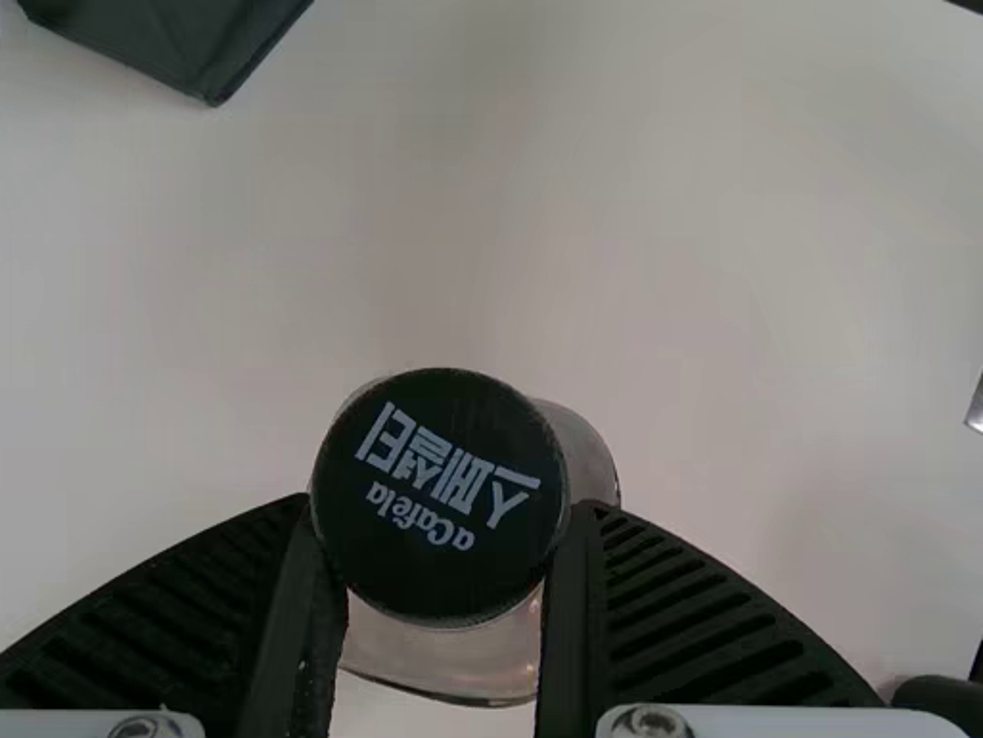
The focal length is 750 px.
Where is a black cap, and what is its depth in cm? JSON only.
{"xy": [439, 493], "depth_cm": 10.9}
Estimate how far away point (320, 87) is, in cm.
41.4
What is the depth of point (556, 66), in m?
0.421
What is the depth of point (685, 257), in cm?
38.5
